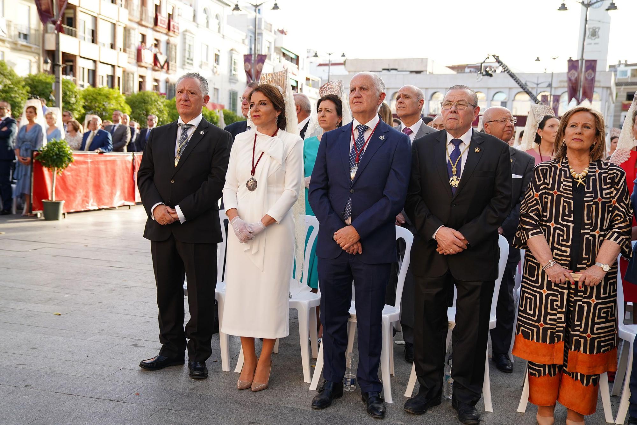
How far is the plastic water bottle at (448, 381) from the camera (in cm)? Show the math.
Edge pixels: (449, 359), (447, 399)
Physical size ≈ 25.7 cm
Apparent size = √((449 - 447)² + (399 - 359)²) = 40 px
Focal length ≈ 590 px
Distance = focal length × physical size / apparent size = 590 × 25.7 / 40 = 379.1 cm
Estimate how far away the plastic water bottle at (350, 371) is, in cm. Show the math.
Edge pixels: (351, 352), (349, 391)
Physical size ≈ 26.0 cm
Apparent size = √((351 - 349)² + (391 - 352)²) = 39 px
Distance = focal length × physical size / apparent size = 590 × 26.0 / 39 = 393.3 cm
